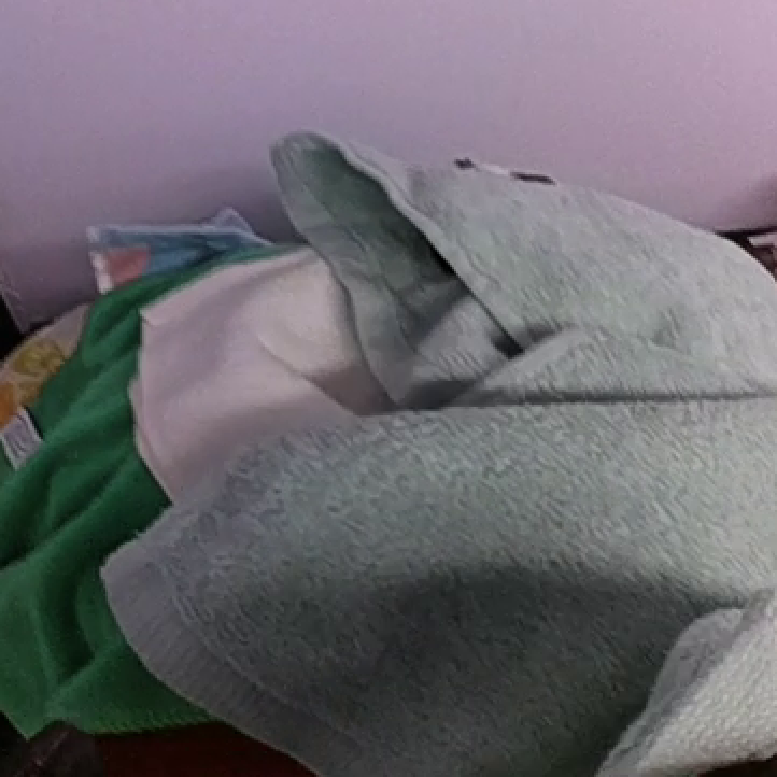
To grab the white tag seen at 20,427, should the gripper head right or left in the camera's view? Left
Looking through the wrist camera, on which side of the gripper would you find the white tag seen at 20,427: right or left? Left
